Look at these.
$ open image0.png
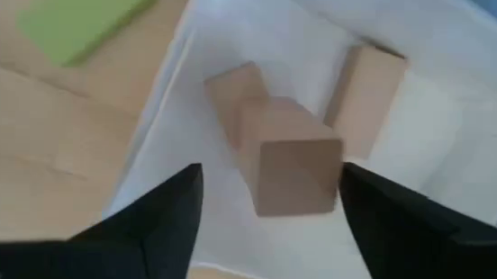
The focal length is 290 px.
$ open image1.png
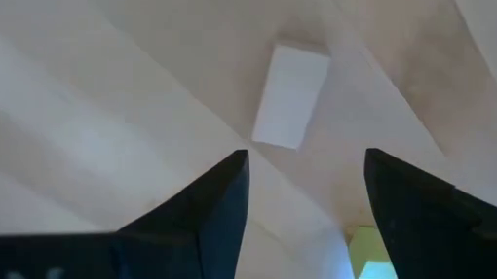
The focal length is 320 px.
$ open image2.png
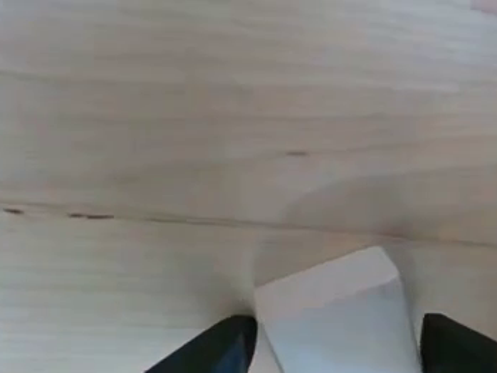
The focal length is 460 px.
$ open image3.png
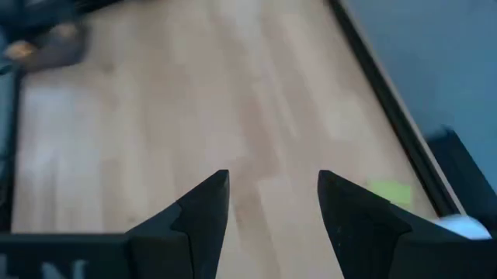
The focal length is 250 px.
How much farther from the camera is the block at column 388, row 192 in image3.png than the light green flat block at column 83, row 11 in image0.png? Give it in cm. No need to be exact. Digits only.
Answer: 25
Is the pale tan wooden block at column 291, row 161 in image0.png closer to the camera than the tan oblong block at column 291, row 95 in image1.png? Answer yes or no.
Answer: Yes.
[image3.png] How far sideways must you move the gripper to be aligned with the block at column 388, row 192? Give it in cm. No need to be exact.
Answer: 20 to the right
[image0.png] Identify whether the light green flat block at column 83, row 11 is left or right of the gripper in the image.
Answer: left
